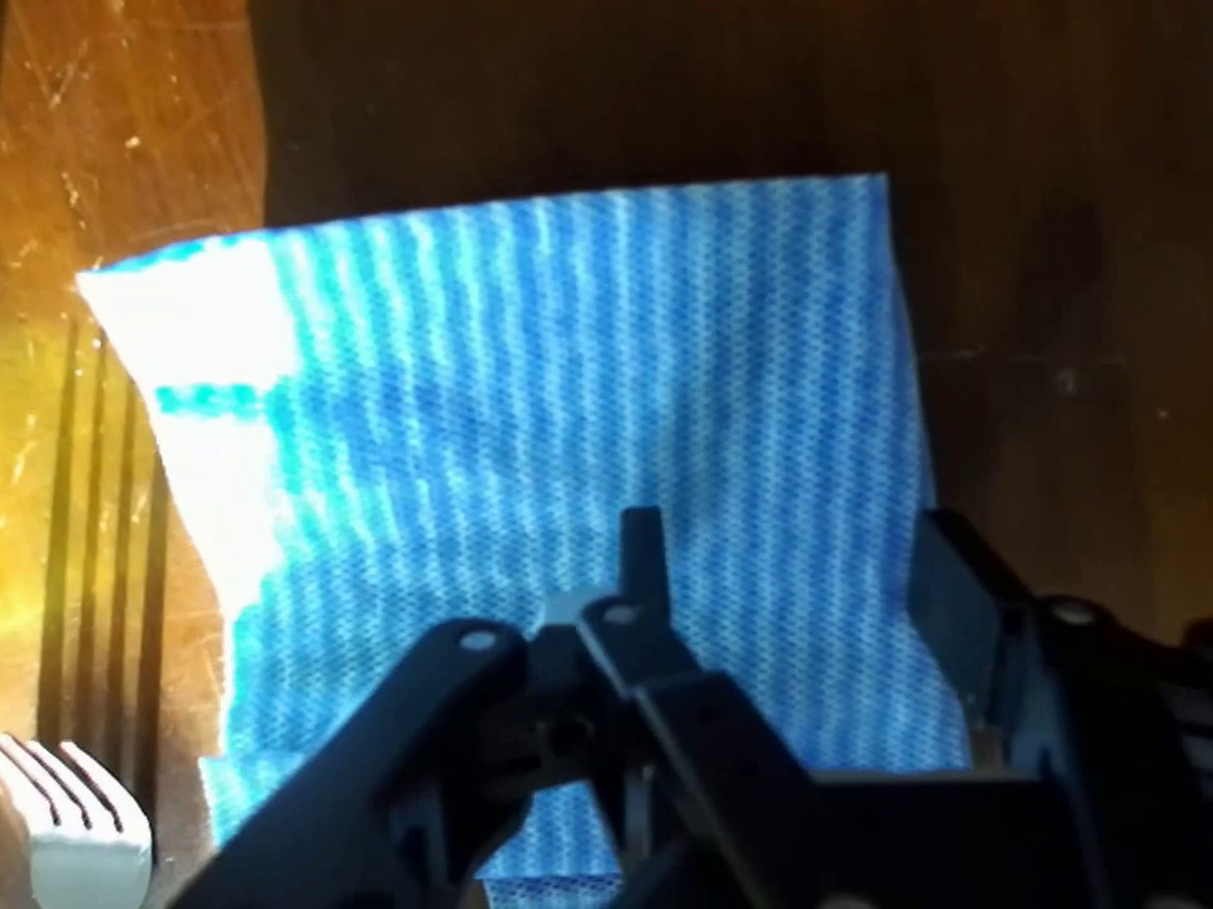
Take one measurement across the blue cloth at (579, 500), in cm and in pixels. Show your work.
True size: about 13.7 cm
Edge pixels: (196, 544), (925, 461)
Apparent size = sqrt((925 - 196)^2 + (544 - 461)^2) = 734 px
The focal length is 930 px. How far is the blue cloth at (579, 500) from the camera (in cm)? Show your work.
Depth = focal length * true size / apparent size = 930 * 13.7 / 734 = 17.4 cm
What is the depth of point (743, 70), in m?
0.159
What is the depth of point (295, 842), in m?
0.085
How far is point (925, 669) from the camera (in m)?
0.178
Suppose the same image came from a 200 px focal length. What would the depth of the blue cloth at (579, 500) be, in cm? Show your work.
Depth = focal length * true size / apparent size = 200 * 13.7 / 734 = 3.7 cm
